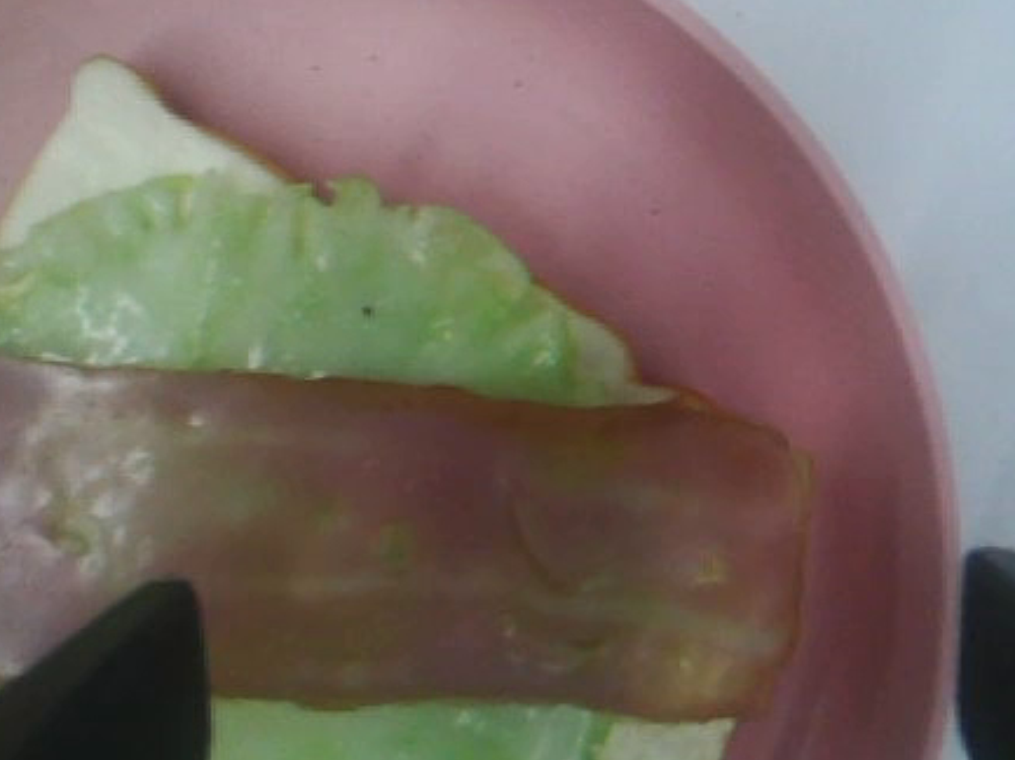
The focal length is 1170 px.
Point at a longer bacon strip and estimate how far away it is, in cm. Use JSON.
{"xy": [383, 543], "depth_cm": 15.3}
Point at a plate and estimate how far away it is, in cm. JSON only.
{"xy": [392, 26], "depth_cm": 18.8}
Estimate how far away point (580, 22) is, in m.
0.186
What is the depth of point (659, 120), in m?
0.194
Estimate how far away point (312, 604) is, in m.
0.152
